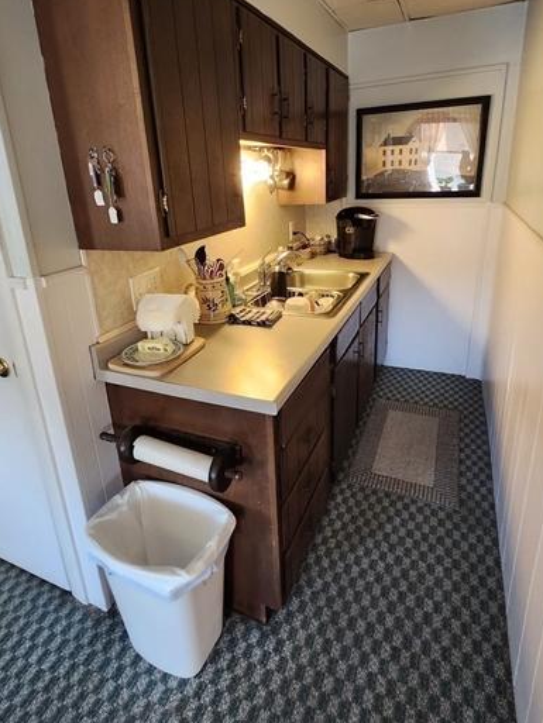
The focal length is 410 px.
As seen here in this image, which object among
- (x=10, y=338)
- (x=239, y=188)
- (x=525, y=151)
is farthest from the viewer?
(x=525, y=151)

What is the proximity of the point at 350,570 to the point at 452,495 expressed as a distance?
68 centimetres

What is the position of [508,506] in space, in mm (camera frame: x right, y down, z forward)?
(896, 524, 1738)

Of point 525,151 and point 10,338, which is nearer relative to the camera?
point 10,338

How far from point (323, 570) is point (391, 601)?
0.86ft

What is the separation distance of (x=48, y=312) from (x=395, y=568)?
1632mm

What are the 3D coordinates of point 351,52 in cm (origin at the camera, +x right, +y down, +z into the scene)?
(56, -217, 258)

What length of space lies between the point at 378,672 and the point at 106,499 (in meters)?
1.05

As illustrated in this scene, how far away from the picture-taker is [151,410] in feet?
4.69

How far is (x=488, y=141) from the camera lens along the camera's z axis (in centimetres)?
255

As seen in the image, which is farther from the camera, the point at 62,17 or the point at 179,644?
the point at 179,644

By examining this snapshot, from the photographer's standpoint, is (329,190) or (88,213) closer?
(88,213)

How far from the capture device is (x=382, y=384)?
10.4 feet

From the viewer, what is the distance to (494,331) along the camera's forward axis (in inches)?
103

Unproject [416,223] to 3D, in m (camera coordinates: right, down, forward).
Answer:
(1.04, -1.03, 2.91)

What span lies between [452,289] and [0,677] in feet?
10.2

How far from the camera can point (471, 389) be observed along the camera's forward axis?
10.0ft

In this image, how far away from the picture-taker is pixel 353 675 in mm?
1478

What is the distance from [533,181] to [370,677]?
6.29 feet

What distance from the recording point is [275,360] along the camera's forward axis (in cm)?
143

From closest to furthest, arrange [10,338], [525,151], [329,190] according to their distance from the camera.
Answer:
[10,338]
[525,151]
[329,190]

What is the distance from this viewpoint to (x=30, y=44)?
0.97 meters

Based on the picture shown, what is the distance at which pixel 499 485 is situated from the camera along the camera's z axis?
6.58 ft
